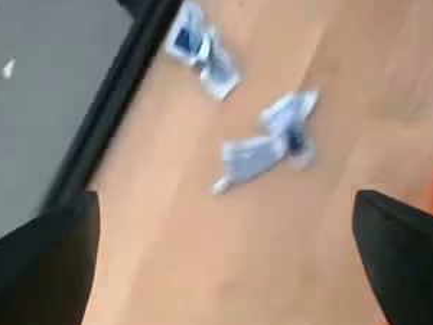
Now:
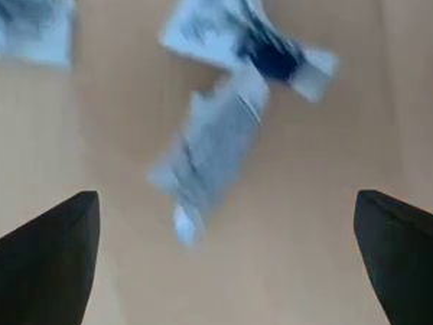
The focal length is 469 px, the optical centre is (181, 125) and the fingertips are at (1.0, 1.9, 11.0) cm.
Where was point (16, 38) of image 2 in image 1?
[211, 80]
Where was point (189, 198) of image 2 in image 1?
[229, 171]
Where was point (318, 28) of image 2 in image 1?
[319, 143]
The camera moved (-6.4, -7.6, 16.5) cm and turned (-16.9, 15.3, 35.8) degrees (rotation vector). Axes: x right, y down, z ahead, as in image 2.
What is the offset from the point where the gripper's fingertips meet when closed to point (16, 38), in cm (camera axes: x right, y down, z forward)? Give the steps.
In image 1: (211, 80)
Lens distortion: small
With the camera's turn undone = (211, 80) rotated by (16.9, -15.3, -35.8) degrees = (8, -32)
Shift in y = -32 - 38 = -70 px
Pixels from centre = -32 - 125 = -157 px
Depth = (focal length * move down - pixels from centre * move ahead) / shift = (469 * (-7.6) - (-157) * 16.5) / (-70) = (-3564.4 - (-2590.5)) / (-70) = -973.9 / (-70) = 13.9 cm
Right of the camera = (x - centre x) * depth / focal length = (16 - 181) * 13.9 / 469 = -4.9 cm
Down from the camera = (y - centre y) * depth / focal length = (38 - 125) * 13.9 / 469 = -2.6 cm
From the fingertips = (right, down, depth) - fingertips = (-4.9, -2.6, 13.9) - (1.0, 1.9, 11.0) = (-5.9, -4.5, 2.9) cm
Would the fingertips close on that exact spot? no
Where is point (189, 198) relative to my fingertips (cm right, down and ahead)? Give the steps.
In image 1: (229, 171)
Lens distortion: small
With the camera's turn undone = (229, 171) rotated by (16.9, -15.3, -35.8) degrees = (85, 41)
Shift in y = 41 - 198 = -157 px
Pixels from centre = 41 - 125 = -84 px
Depth = (focal length * move down - pixels from centre * move ahead) / shift = (469 * (-7.6) - (-84) * 16.5) / (-157) = (-3564.4 - (-1386)) / (-157) = -2178.4 / (-157) = 13.9 cm
Right of the camera = (x - centre x) * depth / focal length = (189 - 181) * 13.9 / 469 = 0.2 cm
Down from the camera = (y - centre y) * depth / focal length = (198 - 125) * 13.9 / 469 = 2.2 cm
From the fingertips = (right, down, depth) - fingertips = (0.2, 2.2, 13.9) - (1.0, 1.9, 11.0) = (-0.8, 0.3, 2.9) cm
Would the fingertips close on that exact spot? no
